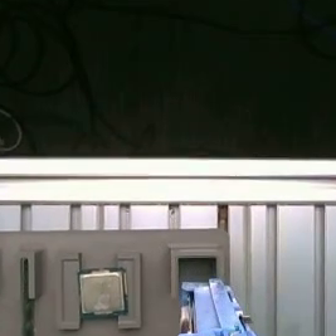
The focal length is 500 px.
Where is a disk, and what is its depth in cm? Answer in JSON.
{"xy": [214, 325], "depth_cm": 17.4}
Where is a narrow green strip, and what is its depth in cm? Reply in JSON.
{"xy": [28, 330], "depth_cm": 38.2}
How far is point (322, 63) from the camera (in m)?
1.248
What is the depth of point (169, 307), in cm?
39.5
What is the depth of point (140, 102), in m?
1.234
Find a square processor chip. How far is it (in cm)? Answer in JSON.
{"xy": [102, 295], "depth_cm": 38.1}
